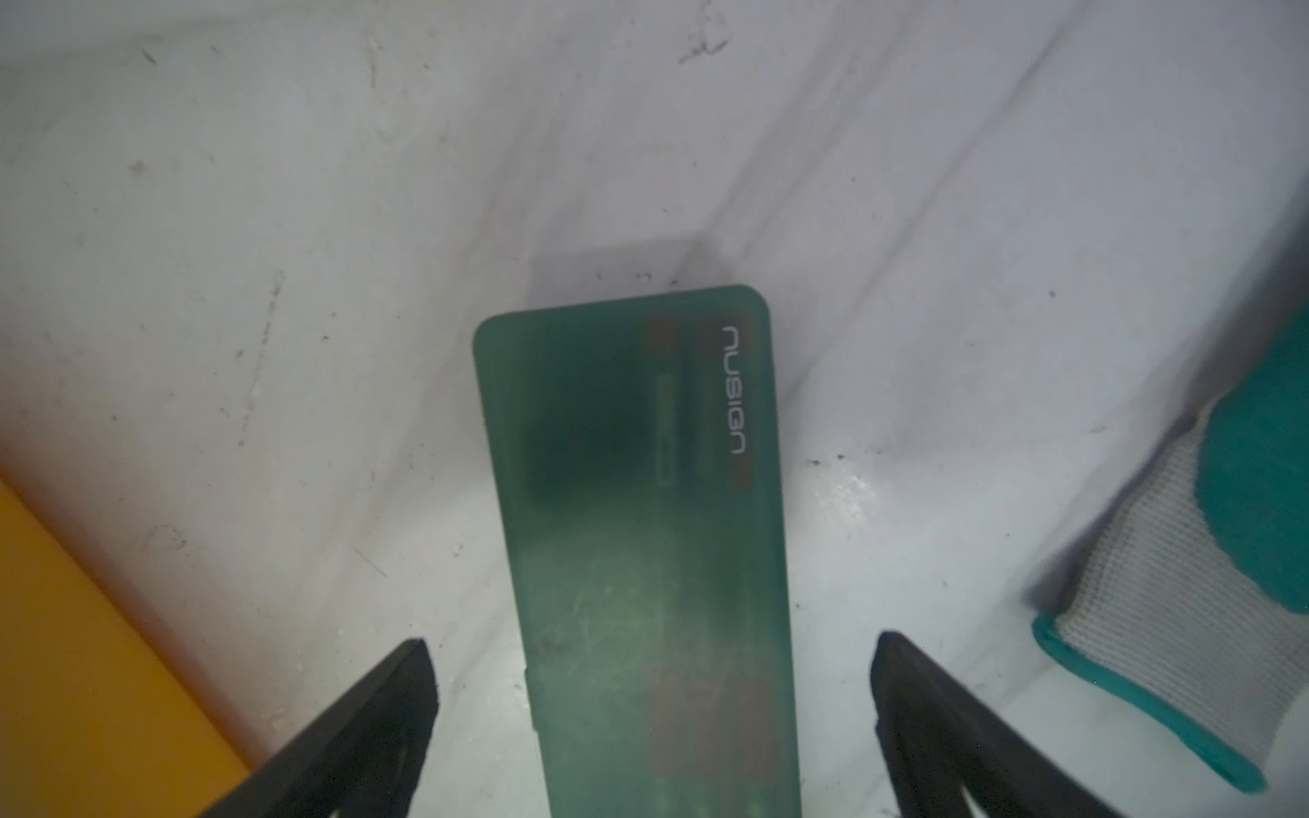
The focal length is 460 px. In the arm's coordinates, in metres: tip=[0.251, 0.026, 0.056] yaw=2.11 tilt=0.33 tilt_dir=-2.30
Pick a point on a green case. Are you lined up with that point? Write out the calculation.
Green case: at (639, 495)
Going straight down, the gripper lands at: (657, 605)
Gap right in the image: about -0.005 m
Gap up in the image: about 0.027 m
Image right, in the arm's axes = (cos(yaw), sin(yaw)) = (cos(2.11), sin(2.11)) = (-0.513, 0.858)
Image up, in the arm's axes = (-sin(yaw), cos(yaw)) = (-0.858, -0.513)
Move = gap right * image right + gap up * image up = -0.005 * (-0.513, 0.858) + 0.027 * (-0.858, -0.513) = (-0.021, -0.018) m
Target = tip + move = (0.251, 0.026) + (-0.021, -0.018) = (0.230, 0.008) m
Length of the move = sqrt((-0.021)^2 + (-0.018)^2) = 0.028 m
Lined up (within 0.02 m)? 0.028 >= 0.02, so no
